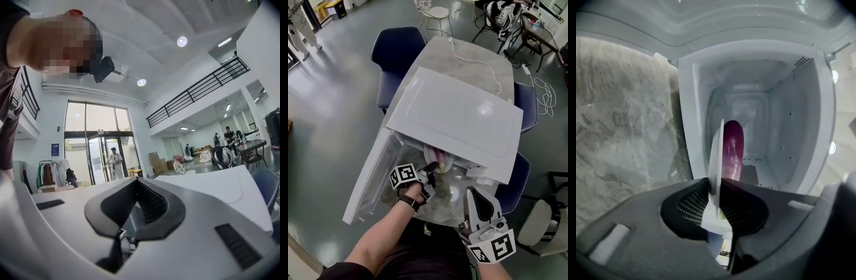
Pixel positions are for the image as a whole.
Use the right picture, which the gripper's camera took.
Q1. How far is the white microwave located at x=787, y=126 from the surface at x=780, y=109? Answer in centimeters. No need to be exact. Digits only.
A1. 7

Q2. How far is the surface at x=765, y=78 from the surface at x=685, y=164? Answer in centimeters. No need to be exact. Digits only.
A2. 30

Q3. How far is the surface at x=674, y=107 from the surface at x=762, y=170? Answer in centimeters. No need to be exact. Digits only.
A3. 32

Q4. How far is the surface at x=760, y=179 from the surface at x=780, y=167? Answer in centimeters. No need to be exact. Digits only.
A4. 7

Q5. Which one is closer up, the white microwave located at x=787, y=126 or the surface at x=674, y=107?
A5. surface at x=674, y=107

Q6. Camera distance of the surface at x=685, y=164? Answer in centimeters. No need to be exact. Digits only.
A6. 15

